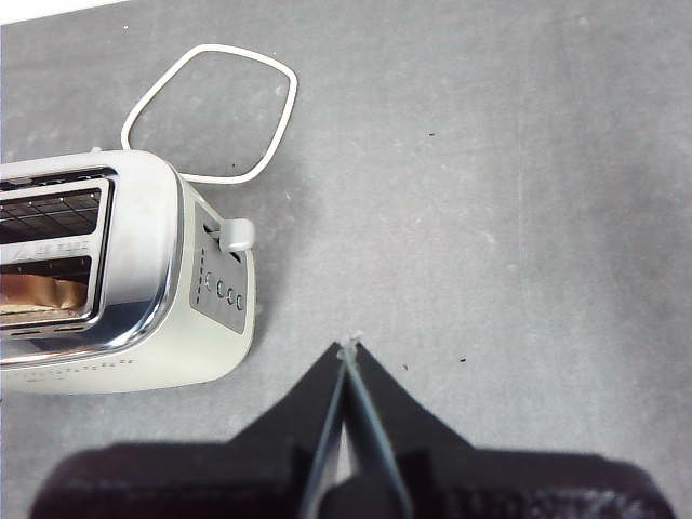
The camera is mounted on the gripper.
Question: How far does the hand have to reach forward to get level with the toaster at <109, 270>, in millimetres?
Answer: 186 mm

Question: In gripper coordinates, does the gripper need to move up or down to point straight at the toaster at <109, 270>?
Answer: down

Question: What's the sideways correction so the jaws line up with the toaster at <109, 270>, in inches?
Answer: left by 6.4 in

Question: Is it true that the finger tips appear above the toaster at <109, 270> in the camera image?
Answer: no

